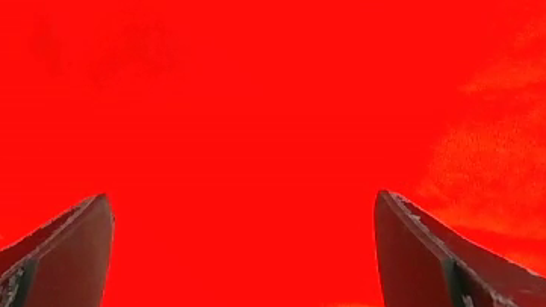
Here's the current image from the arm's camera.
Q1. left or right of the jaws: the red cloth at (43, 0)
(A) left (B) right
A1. A

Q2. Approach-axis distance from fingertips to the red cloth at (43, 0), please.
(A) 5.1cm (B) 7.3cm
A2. A

